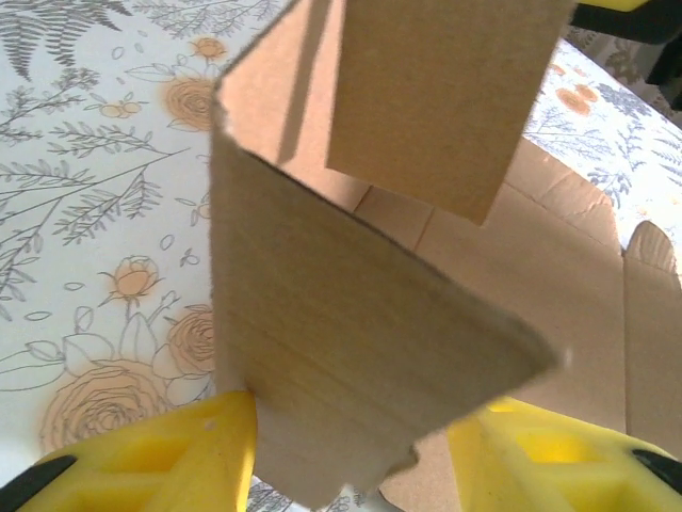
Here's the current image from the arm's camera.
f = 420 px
> How far above or below the gripper's pointing line is the paper box @ 368,335 in the wrist camera image?
Up by 3.7 cm
